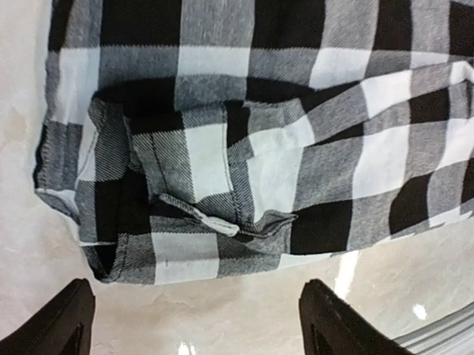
If the gripper were to line up with the checked cloth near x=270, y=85, would it shift left or right?
right
what's the forward distance to the checked cloth from the fingertips along the gripper's axis
Report lengths in inches. Number only.
4
